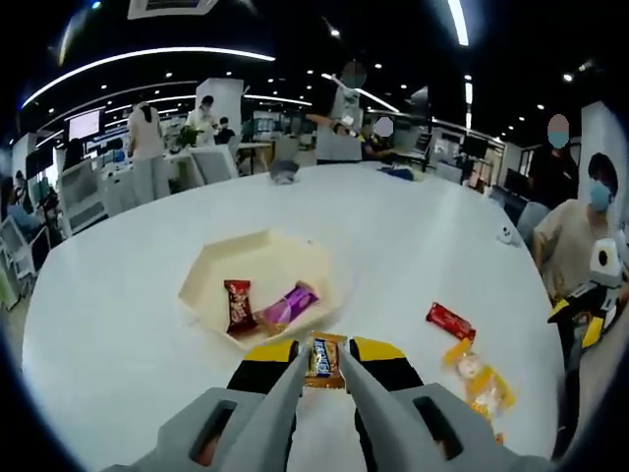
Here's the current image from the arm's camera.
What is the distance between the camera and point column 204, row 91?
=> 3658mm from the camera.
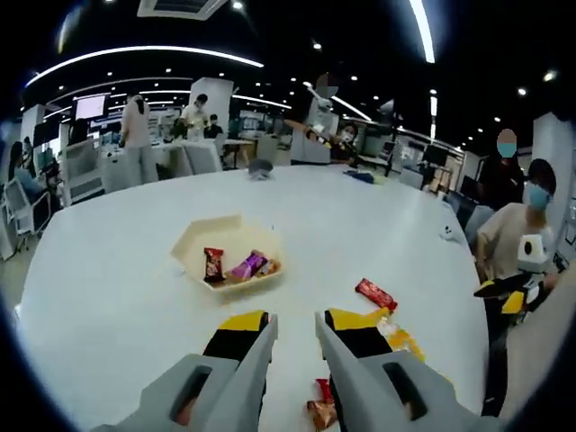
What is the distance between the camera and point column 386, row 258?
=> 413mm from the camera.
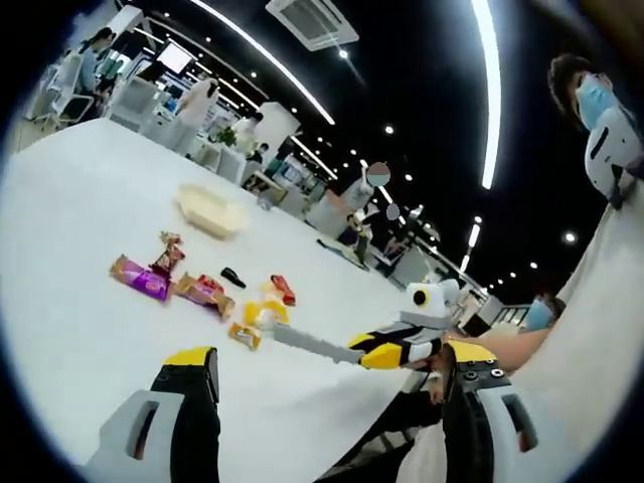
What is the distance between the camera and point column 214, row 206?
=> 537mm from the camera.
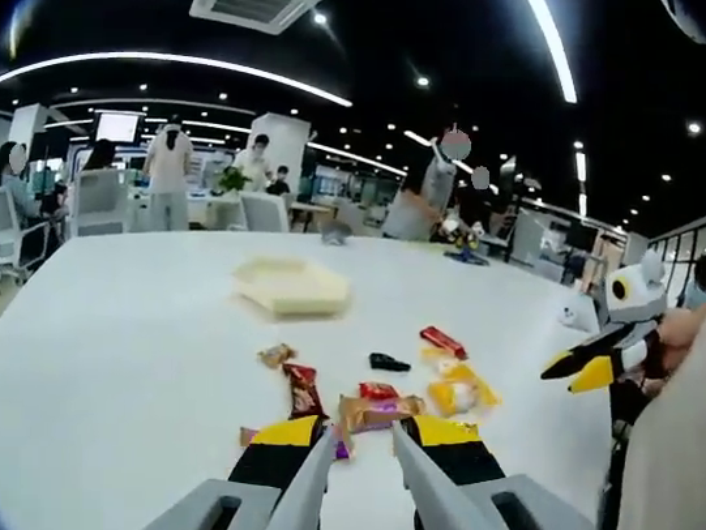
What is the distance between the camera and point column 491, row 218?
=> 2190mm from the camera.
